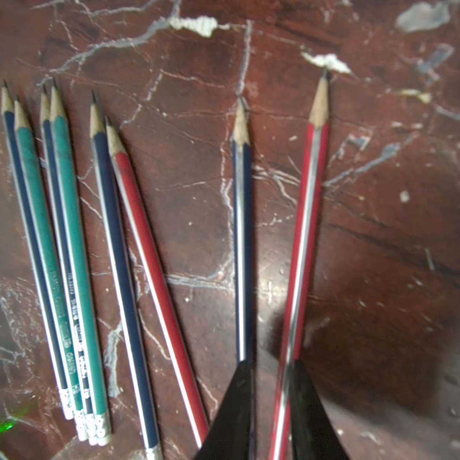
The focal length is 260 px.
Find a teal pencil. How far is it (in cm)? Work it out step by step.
Pixel: (25, 139)
Edges: (16, 99), (78, 410)
Span in pixels = √((78 − 16)² + (410 − 99)²) = 317 px
Real span ≈ 16.6 cm
Depth = focal length × real span / span in pixels = 260 × 16.6 / 317 = 13.6 cm
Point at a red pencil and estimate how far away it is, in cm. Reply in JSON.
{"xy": [317, 138], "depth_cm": 8.6}
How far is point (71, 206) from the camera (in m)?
0.131
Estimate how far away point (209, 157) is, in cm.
10.4
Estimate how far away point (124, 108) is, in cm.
11.6
